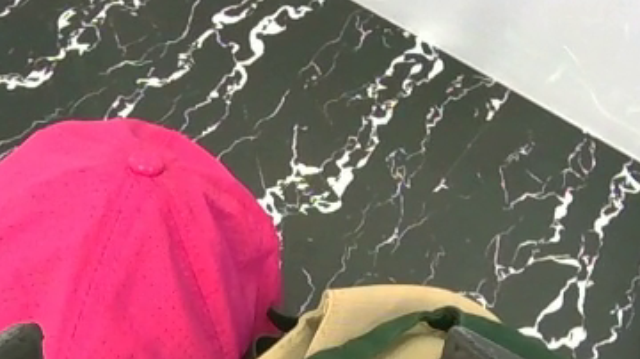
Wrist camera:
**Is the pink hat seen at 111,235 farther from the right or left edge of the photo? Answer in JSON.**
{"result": "right"}

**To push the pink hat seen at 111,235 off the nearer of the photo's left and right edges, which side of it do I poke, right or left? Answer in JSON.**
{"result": "right"}

